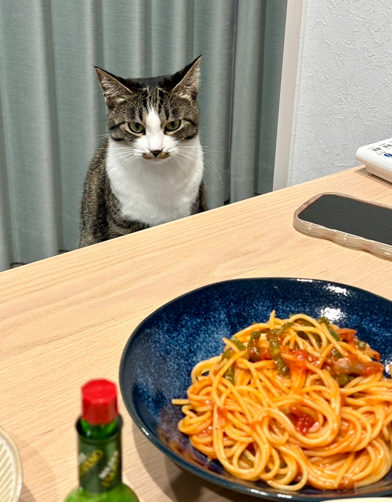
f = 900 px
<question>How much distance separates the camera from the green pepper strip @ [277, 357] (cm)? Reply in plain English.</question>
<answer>It's about 56.5 cm away.</answer>
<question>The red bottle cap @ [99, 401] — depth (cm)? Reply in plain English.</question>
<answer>The depth is 42.1 cm.</answer>
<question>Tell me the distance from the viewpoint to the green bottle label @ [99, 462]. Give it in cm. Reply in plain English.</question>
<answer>Depth: 43.3 cm.</answer>
